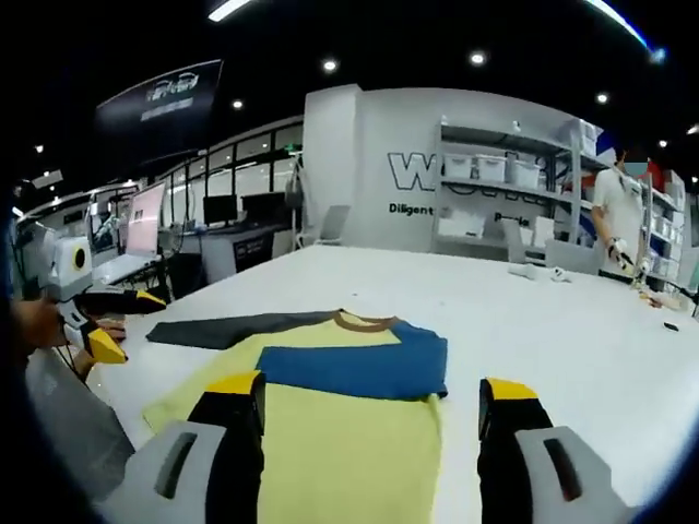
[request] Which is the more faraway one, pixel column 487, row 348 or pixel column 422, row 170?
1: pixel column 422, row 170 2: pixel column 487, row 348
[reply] 1
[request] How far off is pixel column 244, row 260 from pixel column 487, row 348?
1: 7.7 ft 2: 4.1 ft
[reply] 1
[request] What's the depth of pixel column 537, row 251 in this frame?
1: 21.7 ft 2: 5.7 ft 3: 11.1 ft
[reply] 2
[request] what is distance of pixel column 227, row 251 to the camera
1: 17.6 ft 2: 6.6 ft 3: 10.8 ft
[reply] 2
